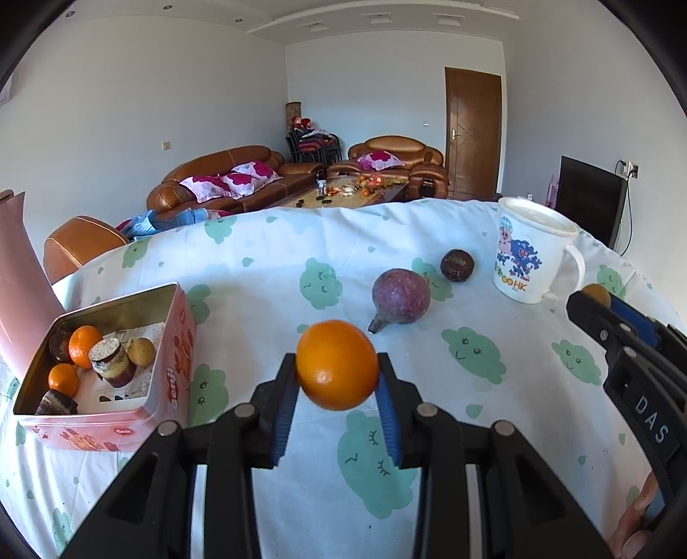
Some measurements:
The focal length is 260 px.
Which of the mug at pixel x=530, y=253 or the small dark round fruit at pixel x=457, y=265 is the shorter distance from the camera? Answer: the mug
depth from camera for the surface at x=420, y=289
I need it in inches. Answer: about 7.9 inches
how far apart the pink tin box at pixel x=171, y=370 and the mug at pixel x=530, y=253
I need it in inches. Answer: about 13.0 inches
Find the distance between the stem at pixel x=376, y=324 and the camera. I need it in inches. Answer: about 8.6 inches
